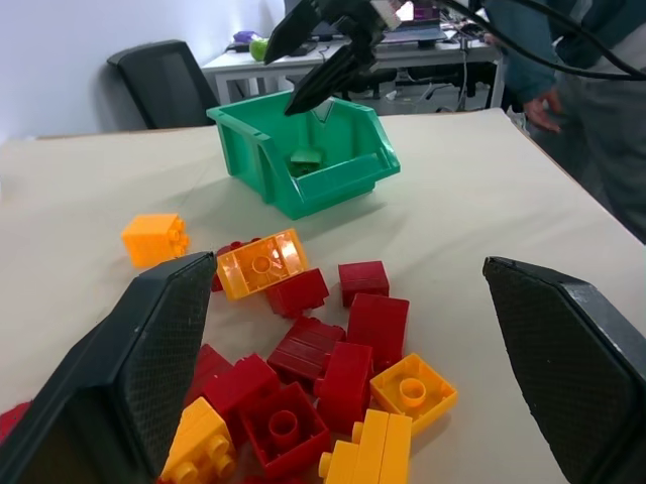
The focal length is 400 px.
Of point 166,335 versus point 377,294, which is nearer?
point 166,335

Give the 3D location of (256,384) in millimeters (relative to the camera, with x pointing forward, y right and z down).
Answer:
(186, -30, 66)

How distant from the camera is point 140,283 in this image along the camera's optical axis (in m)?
0.07

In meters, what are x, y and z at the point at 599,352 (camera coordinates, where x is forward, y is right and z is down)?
(0.063, 0.045, 0.018)

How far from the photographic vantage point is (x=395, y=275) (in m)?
0.31

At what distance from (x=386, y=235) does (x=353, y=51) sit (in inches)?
6.42

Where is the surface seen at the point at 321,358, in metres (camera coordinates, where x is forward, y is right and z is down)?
(0.216, 0.000, 0.063)

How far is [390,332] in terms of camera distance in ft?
0.73

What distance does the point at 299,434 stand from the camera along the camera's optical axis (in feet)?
0.58

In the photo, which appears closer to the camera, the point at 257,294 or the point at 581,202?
the point at 257,294

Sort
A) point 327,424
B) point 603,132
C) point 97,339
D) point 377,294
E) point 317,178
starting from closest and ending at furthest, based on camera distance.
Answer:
point 97,339
point 327,424
point 377,294
point 317,178
point 603,132

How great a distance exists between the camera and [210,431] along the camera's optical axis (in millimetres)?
167

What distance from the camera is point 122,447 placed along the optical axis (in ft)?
0.20

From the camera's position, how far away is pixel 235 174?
1.552ft

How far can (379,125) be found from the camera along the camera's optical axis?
0.39 meters

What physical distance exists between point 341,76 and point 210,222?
192mm

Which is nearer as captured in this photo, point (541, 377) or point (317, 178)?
point (541, 377)

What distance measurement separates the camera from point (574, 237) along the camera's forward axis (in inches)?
13.25

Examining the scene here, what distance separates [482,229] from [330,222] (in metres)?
0.14

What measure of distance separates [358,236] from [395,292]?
0.09 m

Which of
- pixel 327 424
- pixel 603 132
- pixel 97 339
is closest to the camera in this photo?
pixel 97 339

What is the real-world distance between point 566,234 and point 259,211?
290 mm
